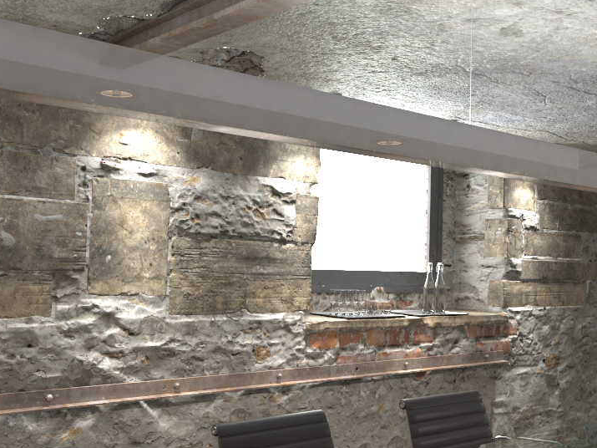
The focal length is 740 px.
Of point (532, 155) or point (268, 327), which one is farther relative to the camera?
point (268, 327)

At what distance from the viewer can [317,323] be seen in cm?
365

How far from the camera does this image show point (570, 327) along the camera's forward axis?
523 centimetres

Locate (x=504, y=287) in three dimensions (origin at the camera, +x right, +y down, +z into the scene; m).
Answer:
(1.29, 0.40, 4.74)

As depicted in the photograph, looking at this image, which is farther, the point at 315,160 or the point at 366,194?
the point at 366,194

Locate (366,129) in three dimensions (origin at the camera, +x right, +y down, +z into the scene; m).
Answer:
(0.15, -0.22, 1.71)

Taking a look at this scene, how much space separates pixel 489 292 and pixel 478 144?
117 inches

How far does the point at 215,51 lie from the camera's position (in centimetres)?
288

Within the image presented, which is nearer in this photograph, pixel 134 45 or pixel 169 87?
pixel 169 87

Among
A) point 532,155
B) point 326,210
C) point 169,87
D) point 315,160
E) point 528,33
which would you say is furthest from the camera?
point 326,210

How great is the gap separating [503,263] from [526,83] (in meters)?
1.81

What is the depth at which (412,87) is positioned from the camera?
3327mm

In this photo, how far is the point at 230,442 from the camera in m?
2.35

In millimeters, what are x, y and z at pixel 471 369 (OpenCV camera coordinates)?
(1022, 859, 4477)

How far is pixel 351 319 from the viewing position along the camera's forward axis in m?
3.81

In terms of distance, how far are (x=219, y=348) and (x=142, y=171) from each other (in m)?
0.85

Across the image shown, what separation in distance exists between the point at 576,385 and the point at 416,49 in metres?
3.41

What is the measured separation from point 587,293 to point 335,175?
7.42 ft

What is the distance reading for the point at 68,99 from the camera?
1.23 m

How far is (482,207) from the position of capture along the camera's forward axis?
16.0ft

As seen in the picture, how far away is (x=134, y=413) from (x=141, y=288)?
1.65 feet

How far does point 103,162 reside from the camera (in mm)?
2917

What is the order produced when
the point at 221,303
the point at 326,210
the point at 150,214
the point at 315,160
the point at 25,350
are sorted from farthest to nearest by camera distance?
1. the point at 326,210
2. the point at 315,160
3. the point at 221,303
4. the point at 150,214
5. the point at 25,350
